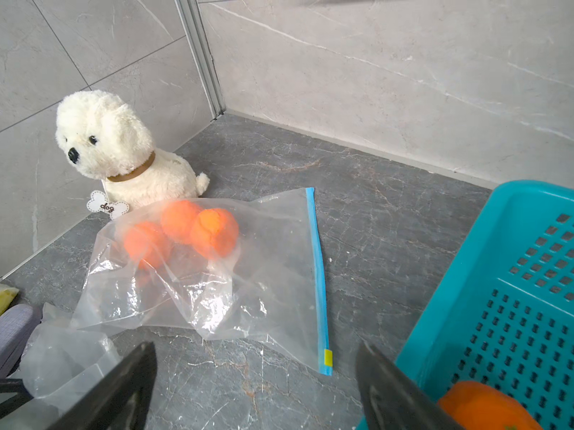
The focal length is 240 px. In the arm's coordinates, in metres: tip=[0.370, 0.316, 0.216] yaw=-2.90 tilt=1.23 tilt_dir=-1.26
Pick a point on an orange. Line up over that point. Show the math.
Orange: at (215, 227)
Spot straight below the gripper: (298, 418)
Gap right in the picture ≈ -0.091 m
Gap up in the picture ≈ 0.189 m
Picture right, in the arm's axes = (cos(yaw), sin(yaw)) = (cos(-2.90), sin(-2.90)) = (-0.971, -0.239)
Picture up, in the arm's axes = (-sin(yaw), cos(yaw)) = (0.239, -0.971)
Move = gap right × picture right + gap up × picture up = -0.091 × (-0.971, -0.239) + 0.189 × (0.239, -0.971) = (0.134, -0.162) m
Goal = tip + move = (0.370, 0.316) + (0.134, -0.162) = (0.504, 0.154) m
Length of the move = √(0.134² + (-0.162)²) = 0.210 m
Lined up before the move (within 0.02 m)? 0.210 ≥ 0.02, so no
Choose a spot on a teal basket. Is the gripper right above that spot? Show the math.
Teal basket: at (516, 326)
Spot straight below the gripper: (298, 418)
Gap right in the picture ≈ 0.228 m
Gap up in the picture ≈ 0.066 m
Picture right, in the arm's axes = (cos(yaw), sin(yaw)) = (cos(-2.90), sin(-2.90)) = (-0.971, -0.239)
Picture up, in the arm's axes = (-sin(yaw), cos(yaw)) = (0.239, -0.971)
Move = gap right × picture right + gap up × picture up = 0.228 × (-0.971, -0.239) + 0.066 × (0.239, -0.971) = (-0.206, -0.119) m
Goal = tip + move = (0.370, 0.316) + (-0.206, -0.119) = (0.164, 0.197) m
Length of the move = √((-0.206)² + (-0.119)²) = 0.238 m
Lined up (within 0.02 m)? 0.238 ≥ 0.02, so no
